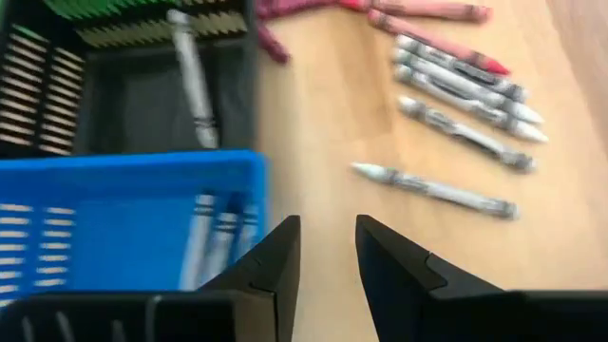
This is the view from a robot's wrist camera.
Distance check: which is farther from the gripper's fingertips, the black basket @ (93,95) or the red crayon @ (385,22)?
the black basket
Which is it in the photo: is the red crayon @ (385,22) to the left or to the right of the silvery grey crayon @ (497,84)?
left
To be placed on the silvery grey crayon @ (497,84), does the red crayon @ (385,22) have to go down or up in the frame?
down
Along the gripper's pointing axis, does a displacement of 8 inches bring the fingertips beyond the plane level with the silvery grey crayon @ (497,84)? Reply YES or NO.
YES
